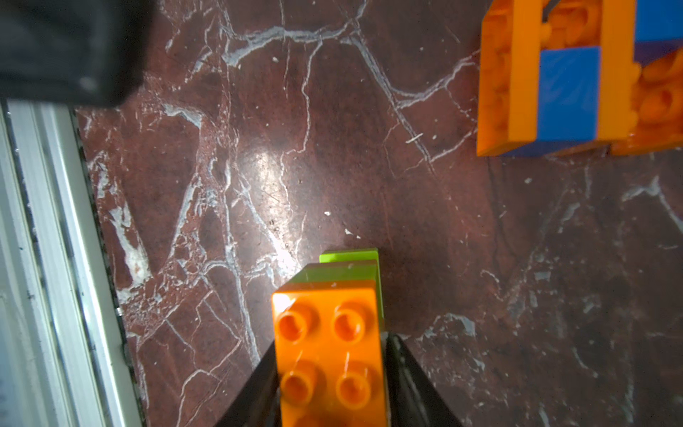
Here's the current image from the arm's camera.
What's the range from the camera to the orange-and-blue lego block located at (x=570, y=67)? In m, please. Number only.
0.088
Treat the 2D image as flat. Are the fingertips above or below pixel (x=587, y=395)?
above
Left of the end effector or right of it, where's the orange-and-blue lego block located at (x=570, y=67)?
right
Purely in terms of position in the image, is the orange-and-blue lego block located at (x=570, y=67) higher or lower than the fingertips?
higher
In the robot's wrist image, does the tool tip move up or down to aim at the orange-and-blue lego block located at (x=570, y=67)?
up
